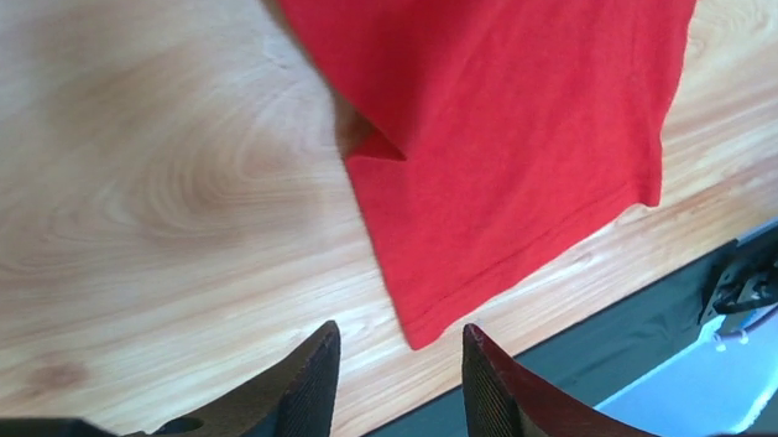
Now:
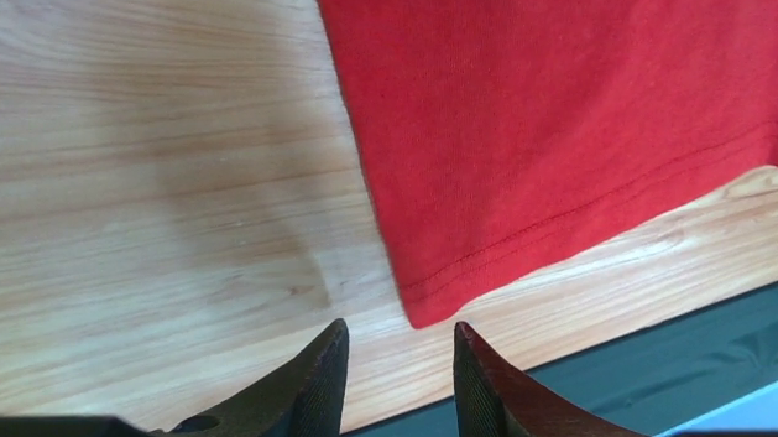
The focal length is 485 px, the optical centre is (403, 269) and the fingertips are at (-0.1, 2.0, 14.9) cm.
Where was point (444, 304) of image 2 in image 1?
[432, 331]
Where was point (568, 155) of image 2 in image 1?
[503, 223]
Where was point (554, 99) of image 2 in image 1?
[490, 194]
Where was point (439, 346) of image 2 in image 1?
[431, 359]
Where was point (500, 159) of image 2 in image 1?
[460, 234]
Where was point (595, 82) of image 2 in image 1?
[514, 179]
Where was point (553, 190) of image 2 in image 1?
[496, 245]
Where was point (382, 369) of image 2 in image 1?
[390, 383]
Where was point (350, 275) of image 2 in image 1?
[369, 321]
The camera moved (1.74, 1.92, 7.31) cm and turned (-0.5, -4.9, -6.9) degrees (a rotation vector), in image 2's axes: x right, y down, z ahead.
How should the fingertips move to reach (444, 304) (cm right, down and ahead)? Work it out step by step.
Same point in image 1: (432, 331)
Lens distortion: small
Corrected for the turn = (432, 331) rotated by (0.5, 4.9, 6.9) degrees = (466, 333)
Disparity in y = 333 − 304 = 29 px
Pixels from centre = 333 − 269 = 64 px
Depth = (focal length × move down − pixels from centre × move ahead) / disparity = (485 × 1.92 − 64 × 7.31) / 29 = (931.2 − 467.84) / 29 = 463.36 / 29 = 16.0 cm
Right of the camera = (x − centre x) × depth / focal length = (444 − 403) × 16.0 / 485 = 1.4 cm
Down from the camera = (y − centre y) × depth / focal length = (304 − 269) × 16.0 / 485 = 1.2 cm
From the fingertips = (right, down, depth) − fingertips = (1.4, 1.2, 16.0) − (-0.1, 2.0, 14.9) = (1.5, -0.8, 1.1) cm
Would the fingertips close on that exact spot? maybe
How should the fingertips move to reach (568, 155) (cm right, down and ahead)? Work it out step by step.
Same point in image 1: (503, 223)
Lens distortion: small
Corrected for the turn = (503, 223) rotated by (0.5, 4.9, 6.9) degrees = (552, 233)
Disparity in y = 233 − 155 = 78 px
Pixels from centre = 233 − 269 = -36 px
Depth = (focal length × move down − pixels from centre × move ahead) / disparity = (485 × 1.92 − (-36) × 7.31) / 78 = (931.2 − (-263.16)) / 78 = 1194.36 / 78 = 15.3 cm
Right of the camera = (x − centre x) × depth / focal length = (568 − 403) × 15.3 / 485 = 5.2 cm
Down from the camera = (y − centre y) × depth / focal length = (155 − 269) × 15.3 / 485 = -3.6 cm
From the fingertips = (right, down, depth) − fingertips = (5.2, -3.6, 15.3) − (-0.1, 2.0, 14.9) = (5.3, -5.6, 0.4) cm
Would the fingertips close on that exact spot? no
